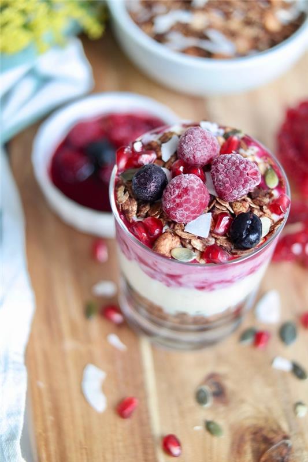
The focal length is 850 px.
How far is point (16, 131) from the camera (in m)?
0.518
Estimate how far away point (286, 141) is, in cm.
50.2
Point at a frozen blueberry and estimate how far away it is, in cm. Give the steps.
Location: (149, 183)
Edge pixels: (141, 200), (157, 165)
Apparent span = sqrt((157 - 141)^2 + (200 - 165)^2) = 38 px
Real span: about 1.6 cm
Distance = focal length * real span / apparent span = 850 * 1.6 / 38 = 35.8 cm
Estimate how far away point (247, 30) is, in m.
0.521
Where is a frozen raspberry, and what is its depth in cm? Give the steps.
Location: (185, 198)
Edge pixels: (171, 219), (198, 177)
Apparent span = sqrt((198 - 171)^2 + (219 - 177)^2) = 50 px
Real span: about 2.1 cm
Distance = focal length * real span / apparent span = 850 * 2.1 / 50 = 35.7 cm
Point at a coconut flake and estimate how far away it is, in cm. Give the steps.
Location: (94, 387)
Edge pixels: (89, 364), (99, 412)
Apparent span = sqrt((99 - 89)^2 + (412 - 364)^2) = 49 px
Real span: about 2.5 cm
Distance = focal length * real span / apparent span = 850 * 2.5 / 49 = 43.4 cm
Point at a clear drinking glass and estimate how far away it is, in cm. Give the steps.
Location: (184, 286)
Edge pixels: (120, 286), (255, 291)
Apparent span = sqrt((255 - 120)^2 + (291 - 286)^2) = 135 px
Real span: about 6.3 cm
Distance = focal length * real span / apparent span = 850 * 6.3 / 135 = 39.7 cm
